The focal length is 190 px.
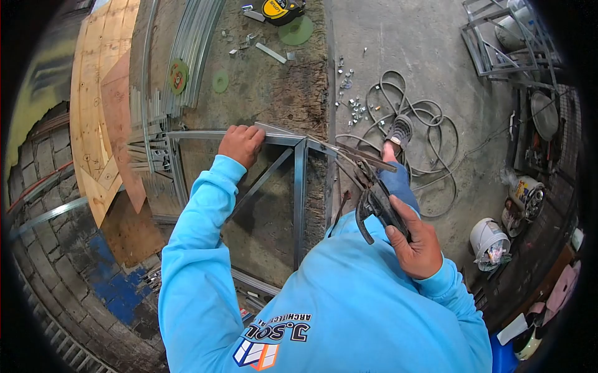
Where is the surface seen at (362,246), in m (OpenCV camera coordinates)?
(0.120, 0.116, 0.338)

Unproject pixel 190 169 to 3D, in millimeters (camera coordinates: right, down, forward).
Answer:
(-431, -62, 672)

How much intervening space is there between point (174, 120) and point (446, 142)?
1398 millimetres

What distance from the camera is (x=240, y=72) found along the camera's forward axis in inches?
17.78

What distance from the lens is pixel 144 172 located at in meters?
0.820

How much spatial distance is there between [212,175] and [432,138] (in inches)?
44.60

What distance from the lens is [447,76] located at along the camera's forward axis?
0.718 m

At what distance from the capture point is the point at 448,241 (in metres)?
1.069

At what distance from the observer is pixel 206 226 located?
319 millimetres

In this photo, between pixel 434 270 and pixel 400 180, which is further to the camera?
pixel 400 180

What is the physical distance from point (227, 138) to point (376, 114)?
2.995ft

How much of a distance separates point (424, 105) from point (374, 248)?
98.8 cm

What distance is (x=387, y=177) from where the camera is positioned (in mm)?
624

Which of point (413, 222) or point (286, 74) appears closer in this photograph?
point (413, 222)

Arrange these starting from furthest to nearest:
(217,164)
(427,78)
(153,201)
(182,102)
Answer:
1. (153,201)
2. (427,78)
3. (182,102)
4. (217,164)

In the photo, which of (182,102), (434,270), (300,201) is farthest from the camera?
(182,102)

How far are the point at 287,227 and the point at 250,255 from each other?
258 mm

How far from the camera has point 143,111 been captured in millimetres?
599

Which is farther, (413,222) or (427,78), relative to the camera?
(427,78)

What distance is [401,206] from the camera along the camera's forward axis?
0.246 metres

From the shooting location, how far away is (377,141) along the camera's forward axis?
1.050 m

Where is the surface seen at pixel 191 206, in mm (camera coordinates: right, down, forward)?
(-206, 42, 327)

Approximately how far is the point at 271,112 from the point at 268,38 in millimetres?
210
